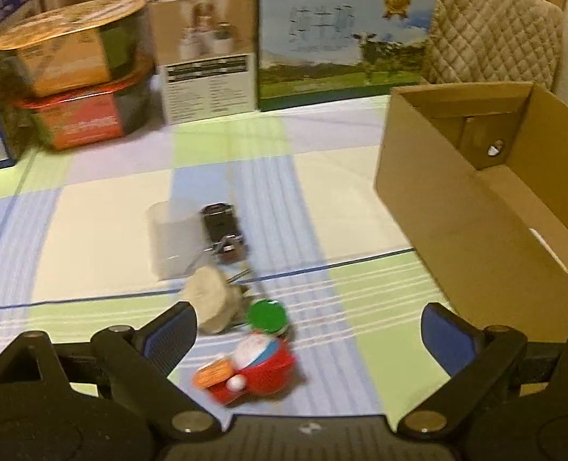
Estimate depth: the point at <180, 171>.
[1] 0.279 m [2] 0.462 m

2

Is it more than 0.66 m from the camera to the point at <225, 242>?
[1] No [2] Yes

1

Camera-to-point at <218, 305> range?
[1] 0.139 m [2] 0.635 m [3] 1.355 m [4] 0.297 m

4

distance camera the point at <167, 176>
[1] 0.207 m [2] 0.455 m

2

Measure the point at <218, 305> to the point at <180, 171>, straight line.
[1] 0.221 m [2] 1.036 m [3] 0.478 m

1

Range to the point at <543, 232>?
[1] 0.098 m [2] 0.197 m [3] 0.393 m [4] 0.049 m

3

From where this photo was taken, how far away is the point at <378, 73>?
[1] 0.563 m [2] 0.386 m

1

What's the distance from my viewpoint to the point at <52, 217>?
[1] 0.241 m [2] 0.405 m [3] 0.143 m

2

